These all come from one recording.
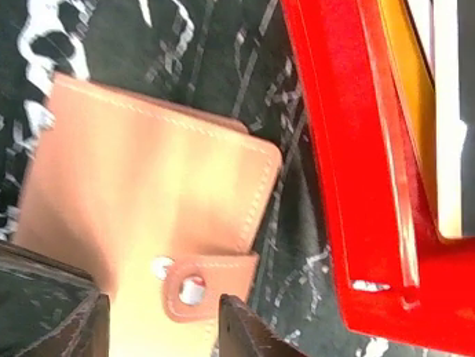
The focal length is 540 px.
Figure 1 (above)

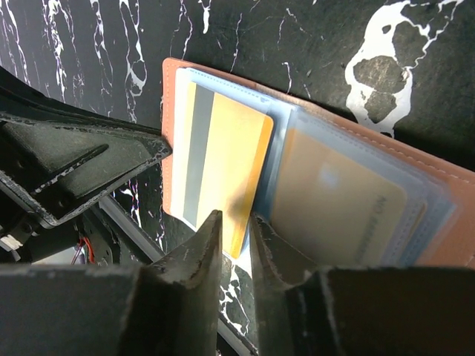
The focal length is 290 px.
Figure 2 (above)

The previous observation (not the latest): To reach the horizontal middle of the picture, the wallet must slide right.
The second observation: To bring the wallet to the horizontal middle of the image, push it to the left.
